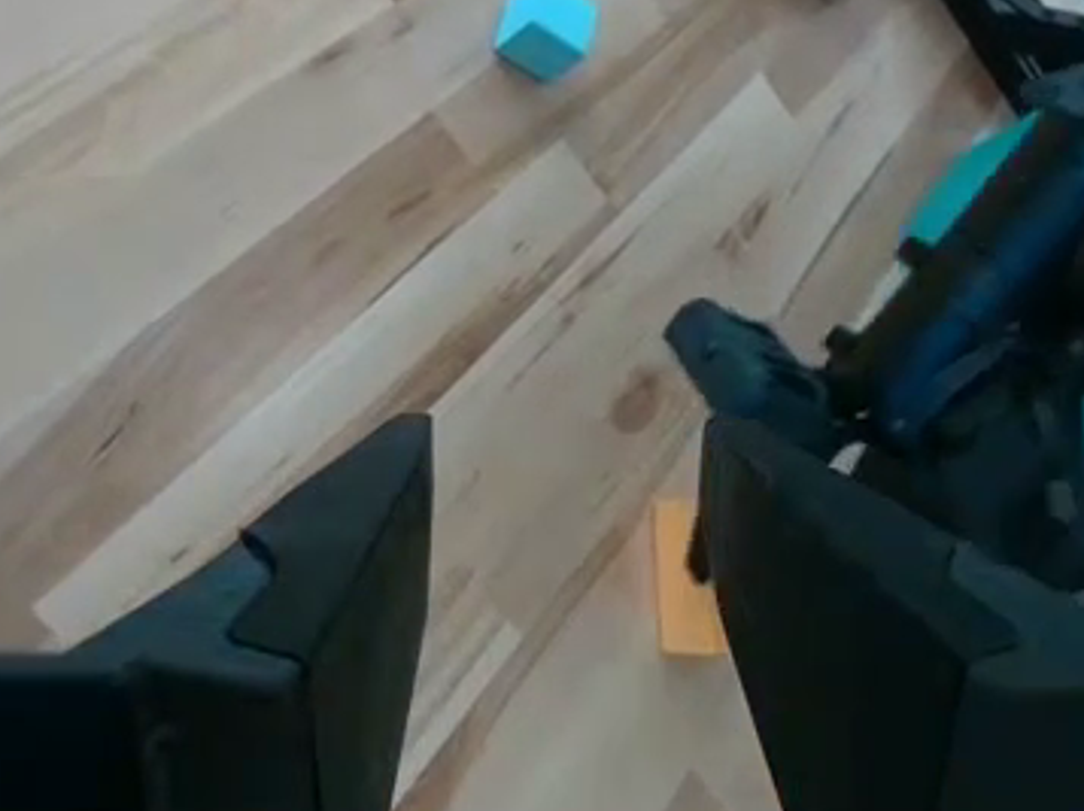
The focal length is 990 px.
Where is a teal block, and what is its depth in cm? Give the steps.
Position in the image: (551, 16)
Edges: (507, 2), (585, 55)
Size in pixels = √((585 − 507)² + (55 − 2)²) = 94 px
Actual size ≈ 4.2 cm
Distance from the camera = focal length × actual size ÷ size in pixels = 990 × 4.2 ÷ 94 = 44.2 cm
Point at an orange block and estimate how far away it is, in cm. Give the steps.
Position in the image: (684, 602)
Edges: (679, 500), (694, 654)
Size in pixels = √((694 − 679)² + (654 − 500)²) = 155 px
Actual size ≈ 6.3 cm
Distance from the camera = focal length × actual size ÷ size in pixels = 990 × 6.3 ÷ 155 = 40.2 cm
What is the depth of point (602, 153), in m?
0.455
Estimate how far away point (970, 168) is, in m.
0.582
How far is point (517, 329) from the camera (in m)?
0.406
